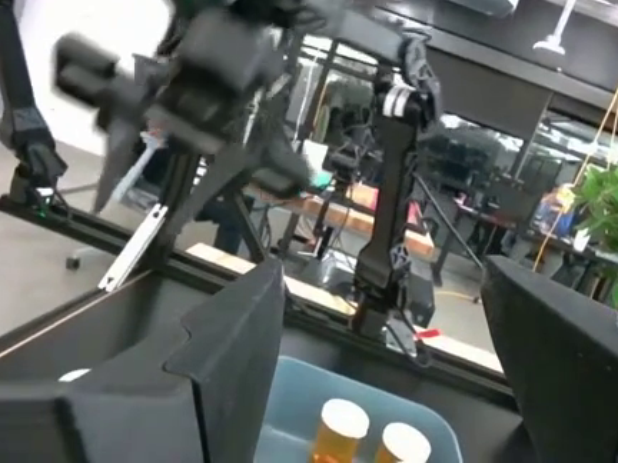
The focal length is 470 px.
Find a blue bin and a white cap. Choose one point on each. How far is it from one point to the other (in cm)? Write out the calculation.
Blue bin: at (305, 385), depth ≈ 47.4 cm
White cap: at (344, 417), depth ≈ 43.2 cm
Offset in the image plane ≈ 4.3 cm
Depth offset = 47.4 - 43.2 = 4.2 cm
Distance = √(offset in the image plane² + depth offset²) = √(4.3² + 4.2²) = 6.0 cm
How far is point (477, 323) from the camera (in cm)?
348.7
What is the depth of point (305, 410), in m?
0.47
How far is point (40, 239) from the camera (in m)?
2.52
